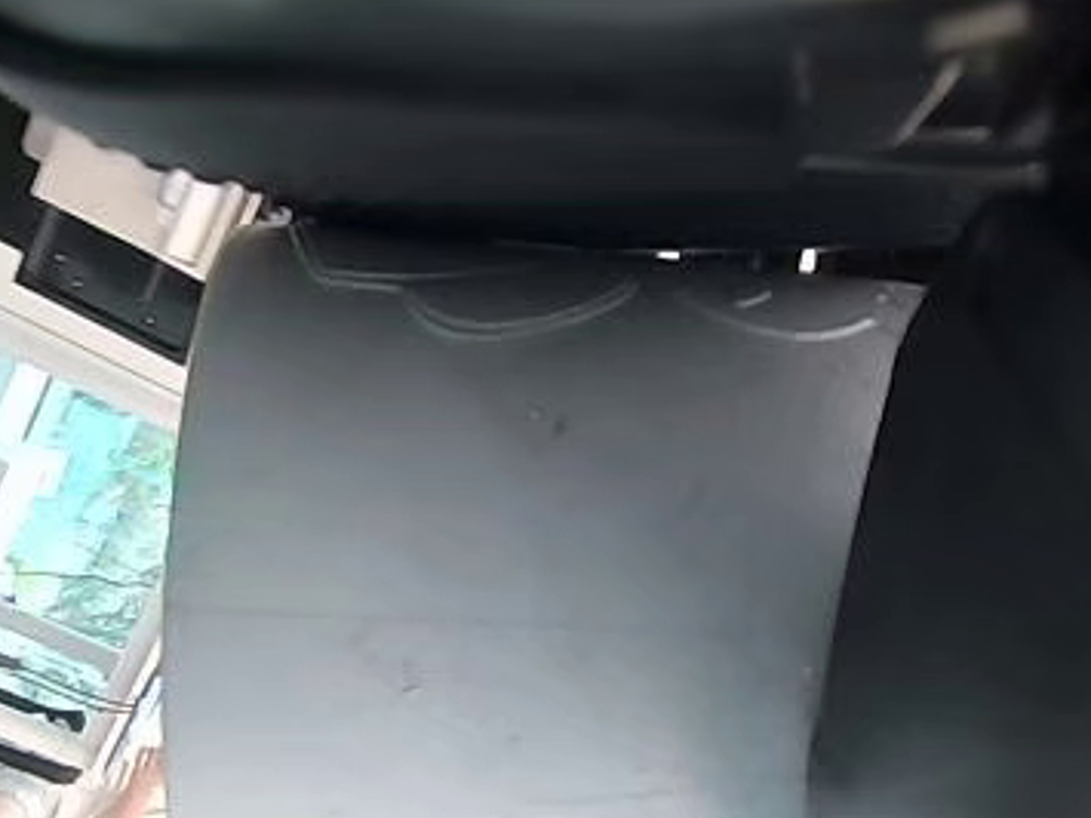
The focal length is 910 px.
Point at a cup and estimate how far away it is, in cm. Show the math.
Pixel: (511, 595)
Edges: (171, 556), (830, 613)
Size in pixels = sqrt((830 - 171)**2 + (613 - 556)**2) = 661 px
True size ~ 5.0 cm
Distance = focal length * true size / size in pixels = 910 * 5.0 / 661 = 6.9 cm
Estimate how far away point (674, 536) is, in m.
0.070
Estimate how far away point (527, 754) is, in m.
0.074
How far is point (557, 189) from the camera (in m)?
0.067
